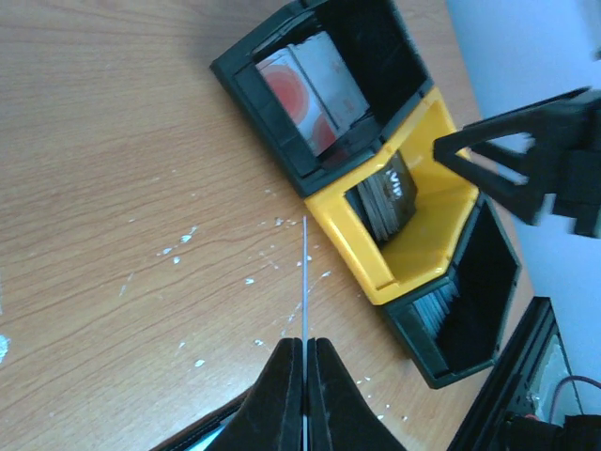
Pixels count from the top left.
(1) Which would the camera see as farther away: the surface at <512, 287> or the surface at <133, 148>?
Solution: The surface at <512, 287>.
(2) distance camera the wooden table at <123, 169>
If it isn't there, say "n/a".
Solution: Approximately 23.4 centimeters.
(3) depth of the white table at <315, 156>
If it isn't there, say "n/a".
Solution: n/a
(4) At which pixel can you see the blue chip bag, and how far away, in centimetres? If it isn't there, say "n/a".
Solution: n/a
